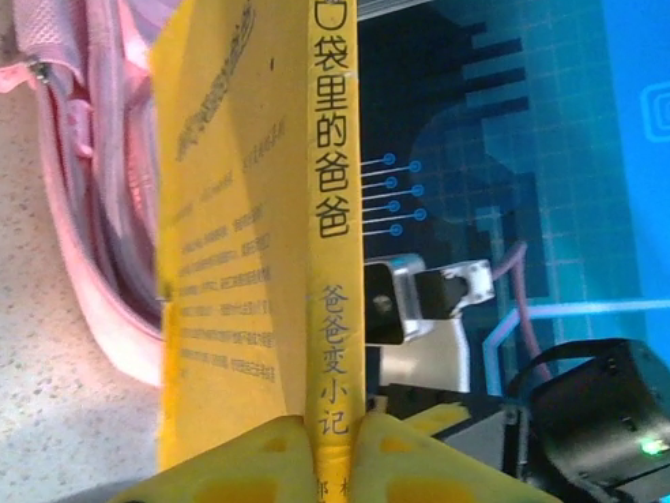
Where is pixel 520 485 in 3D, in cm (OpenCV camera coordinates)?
(2.4, 3.0, 6.7)

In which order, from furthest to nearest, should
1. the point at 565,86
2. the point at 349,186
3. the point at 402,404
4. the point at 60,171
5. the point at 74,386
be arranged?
1. the point at 565,86
2. the point at 74,386
3. the point at 60,171
4. the point at 402,404
5. the point at 349,186

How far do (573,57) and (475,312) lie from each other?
379 millimetres

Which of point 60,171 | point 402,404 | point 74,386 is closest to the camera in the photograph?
point 402,404

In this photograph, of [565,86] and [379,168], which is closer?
[565,86]

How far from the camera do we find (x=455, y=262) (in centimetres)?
78.1

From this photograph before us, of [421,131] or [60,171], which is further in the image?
[421,131]

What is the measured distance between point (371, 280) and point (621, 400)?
12.6 cm

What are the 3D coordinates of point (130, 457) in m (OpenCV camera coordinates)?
(-0.149, 0.149, 0.380)

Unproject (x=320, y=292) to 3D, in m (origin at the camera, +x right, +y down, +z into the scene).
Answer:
(-0.002, 0.007, 0.087)

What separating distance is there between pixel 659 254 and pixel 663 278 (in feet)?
0.103

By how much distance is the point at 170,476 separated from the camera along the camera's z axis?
0.069 metres

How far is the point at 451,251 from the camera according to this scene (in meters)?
0.784

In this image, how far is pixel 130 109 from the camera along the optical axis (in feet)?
1.151

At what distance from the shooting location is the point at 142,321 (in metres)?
0.323

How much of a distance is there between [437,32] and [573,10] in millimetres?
189

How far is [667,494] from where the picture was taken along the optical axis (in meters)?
0.259

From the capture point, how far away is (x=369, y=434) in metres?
0.082

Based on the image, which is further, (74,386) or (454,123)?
(454,123)

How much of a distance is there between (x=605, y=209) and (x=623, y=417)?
0.538 meters

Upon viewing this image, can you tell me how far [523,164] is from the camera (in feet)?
2.468

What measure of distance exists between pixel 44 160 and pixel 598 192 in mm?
664

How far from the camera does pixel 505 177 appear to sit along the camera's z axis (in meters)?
0.761
